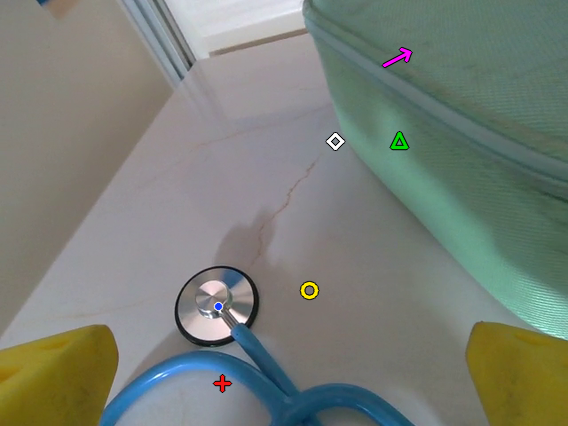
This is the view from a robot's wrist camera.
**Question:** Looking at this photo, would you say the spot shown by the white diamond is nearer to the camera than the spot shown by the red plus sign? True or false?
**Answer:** False.

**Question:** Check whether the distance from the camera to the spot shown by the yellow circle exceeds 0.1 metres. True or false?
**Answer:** True.

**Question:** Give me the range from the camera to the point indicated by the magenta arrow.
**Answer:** 0.13 metres.

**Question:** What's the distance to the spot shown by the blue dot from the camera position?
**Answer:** 0.19 metres.

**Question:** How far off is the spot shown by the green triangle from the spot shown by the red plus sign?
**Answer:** 0.14 metres.

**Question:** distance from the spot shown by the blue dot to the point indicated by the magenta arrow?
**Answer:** 0.15 metres.

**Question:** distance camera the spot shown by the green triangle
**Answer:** 0.16 metres.

